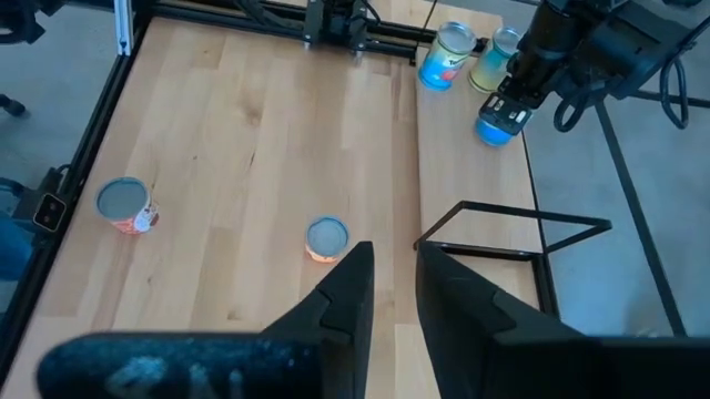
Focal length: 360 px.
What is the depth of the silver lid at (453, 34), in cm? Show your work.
Actual span: about 6.4 cm
Edges: (443, 24), (469, 50)
Span in pixels = sqrt((469 - 443)^2 + (50 - 24)^2) = 37 px
Distance from the camera = focal length * actual span / span in pixels = 360 * 6.4 / 37 = 62.3 cm
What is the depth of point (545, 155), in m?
1.868
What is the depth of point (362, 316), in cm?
7.3
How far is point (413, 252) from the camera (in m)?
0.575
